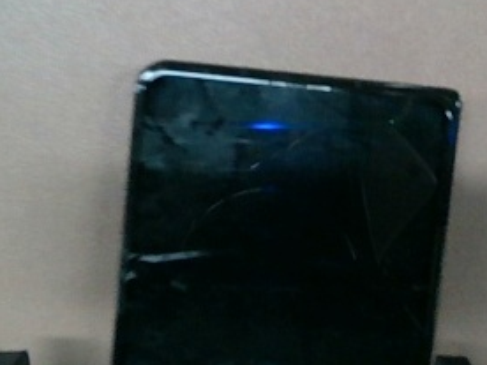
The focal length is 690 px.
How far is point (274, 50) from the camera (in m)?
0.16
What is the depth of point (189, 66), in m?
0.14
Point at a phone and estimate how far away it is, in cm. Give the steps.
Position in the image: (288, 196)
Opposite edges: (118, 301), (433, 329)
Size in pixels = sqrt((433 - 118)^2 + (329 - 301)^2) = 316 px
Real size: about 6.5 cm
Distance = focal length * real size / size in pixels = 690 * 6.5 / 316 = 14.2 cm
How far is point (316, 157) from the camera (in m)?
0.14
